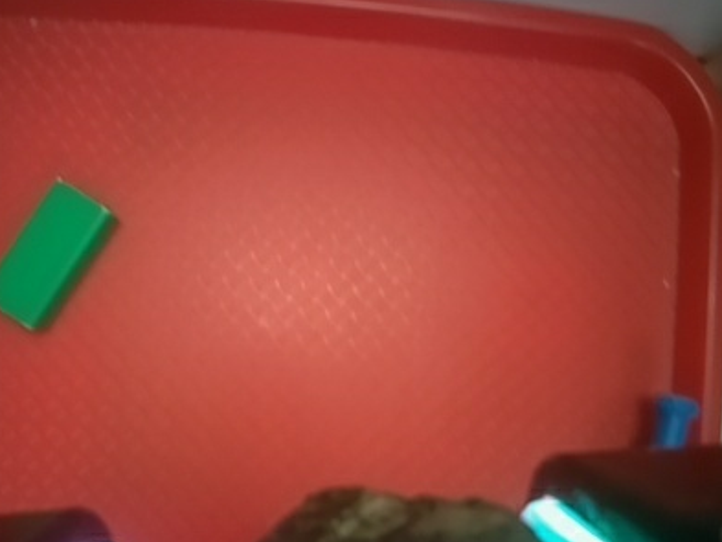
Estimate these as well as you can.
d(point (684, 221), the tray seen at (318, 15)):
196 mm
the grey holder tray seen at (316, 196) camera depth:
not in frame
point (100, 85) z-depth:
276 mm
